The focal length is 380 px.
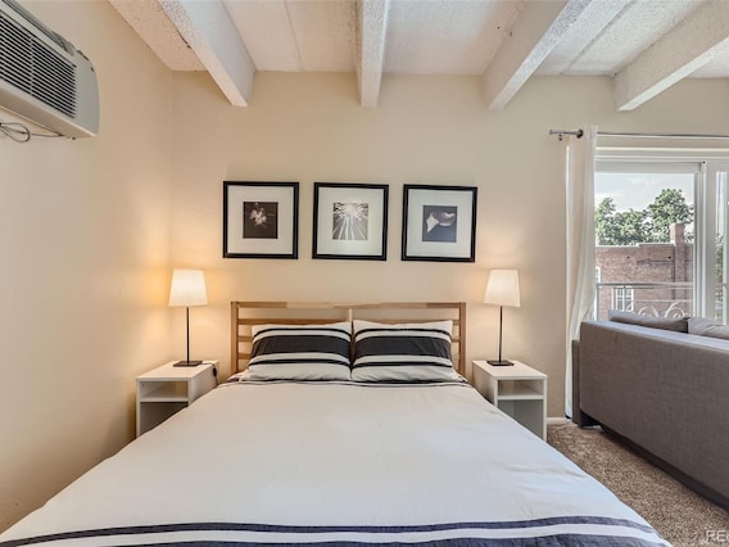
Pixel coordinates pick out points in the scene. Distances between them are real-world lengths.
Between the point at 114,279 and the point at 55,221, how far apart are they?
508 mm

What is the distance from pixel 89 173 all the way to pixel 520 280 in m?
2.79

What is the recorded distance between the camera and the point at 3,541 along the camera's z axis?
0.95 meters

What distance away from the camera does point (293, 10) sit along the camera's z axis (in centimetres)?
219

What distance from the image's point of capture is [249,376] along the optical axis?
235 centimetres

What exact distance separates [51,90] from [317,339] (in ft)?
5.66

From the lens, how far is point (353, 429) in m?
1.58

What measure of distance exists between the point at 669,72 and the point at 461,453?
8.80 feet

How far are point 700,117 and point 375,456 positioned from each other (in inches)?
138

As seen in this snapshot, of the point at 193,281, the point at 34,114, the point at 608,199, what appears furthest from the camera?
the point at 608,199

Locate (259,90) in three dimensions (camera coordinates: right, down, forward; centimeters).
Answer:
(-76, -134, 283)

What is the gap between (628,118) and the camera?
9.40 ft

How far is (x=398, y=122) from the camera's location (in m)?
2.83

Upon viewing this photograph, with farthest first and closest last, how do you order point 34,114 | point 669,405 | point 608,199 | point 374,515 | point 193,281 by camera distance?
1. point 608,199
2. point 193,281
3. point 669,405
4. point 34,114
5. point 374,515

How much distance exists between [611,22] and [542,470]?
2.57 meters

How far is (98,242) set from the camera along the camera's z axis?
82.0 inches

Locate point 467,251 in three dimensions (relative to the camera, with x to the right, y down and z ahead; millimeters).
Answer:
(782, -169, 2835)

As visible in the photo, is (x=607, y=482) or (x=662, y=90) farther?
(x=662, y=90)

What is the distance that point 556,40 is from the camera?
201 centimetres

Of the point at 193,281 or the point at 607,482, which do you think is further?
the point at 193,281

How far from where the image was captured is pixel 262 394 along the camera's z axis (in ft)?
6.73

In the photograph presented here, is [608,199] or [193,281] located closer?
[193,281]

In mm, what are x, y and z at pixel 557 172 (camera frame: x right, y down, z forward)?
(1481, -770, 2855)
